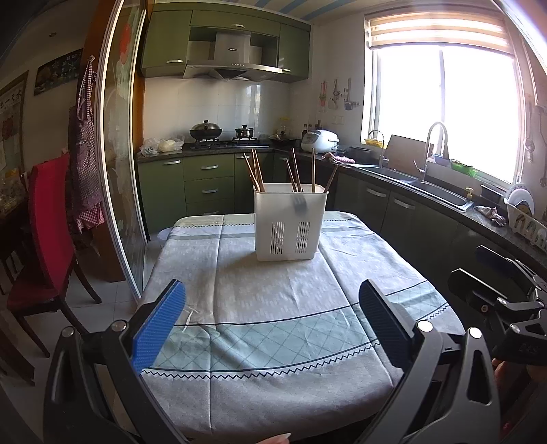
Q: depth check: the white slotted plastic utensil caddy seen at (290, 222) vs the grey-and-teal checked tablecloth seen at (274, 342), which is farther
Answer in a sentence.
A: The white slotted plastic utensil caddy is further away.
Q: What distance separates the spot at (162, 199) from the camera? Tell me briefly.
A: About 65.6 inches from the camera.
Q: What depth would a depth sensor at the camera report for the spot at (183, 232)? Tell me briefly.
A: Roughly 21.5 inches.
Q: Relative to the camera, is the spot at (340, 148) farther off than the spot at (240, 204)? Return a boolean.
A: false
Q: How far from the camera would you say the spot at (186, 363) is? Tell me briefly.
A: Approximately 8.7 inches.
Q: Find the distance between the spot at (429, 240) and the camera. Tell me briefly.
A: About 30.1 inches from the camera.
